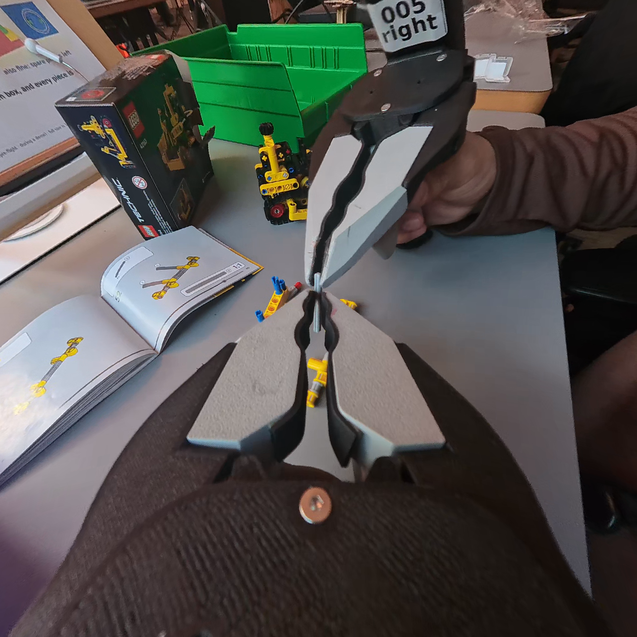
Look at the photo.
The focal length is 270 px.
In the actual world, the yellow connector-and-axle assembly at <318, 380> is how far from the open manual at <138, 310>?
roughly 16.1 centimeters
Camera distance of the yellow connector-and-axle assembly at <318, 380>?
The yellow connector-and-axle assembly at <318, 380> sits about 18.0 centimeters away.
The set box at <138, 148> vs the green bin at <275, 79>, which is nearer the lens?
The set box is closer.
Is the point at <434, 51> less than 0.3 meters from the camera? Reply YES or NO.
YES
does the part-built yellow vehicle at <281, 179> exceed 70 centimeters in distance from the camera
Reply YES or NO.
NO
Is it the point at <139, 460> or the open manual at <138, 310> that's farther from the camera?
The open manual at <138, 310> lies farther out.
